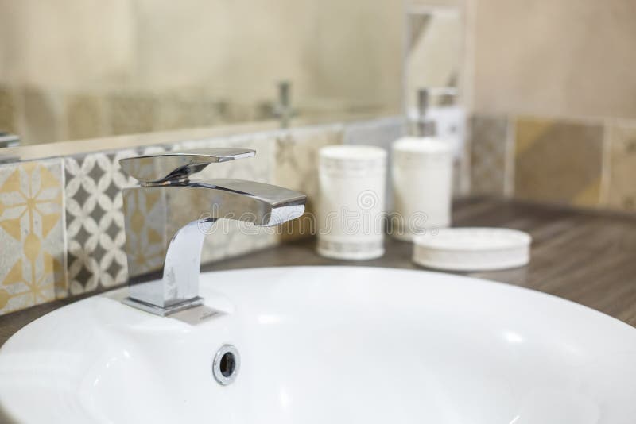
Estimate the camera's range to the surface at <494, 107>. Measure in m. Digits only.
1.54
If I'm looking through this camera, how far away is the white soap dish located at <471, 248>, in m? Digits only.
1.17
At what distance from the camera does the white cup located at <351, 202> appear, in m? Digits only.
1.20
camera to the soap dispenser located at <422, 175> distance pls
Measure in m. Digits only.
1.27
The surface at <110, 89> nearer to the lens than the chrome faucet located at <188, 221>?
No.
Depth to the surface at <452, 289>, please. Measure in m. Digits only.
1.09
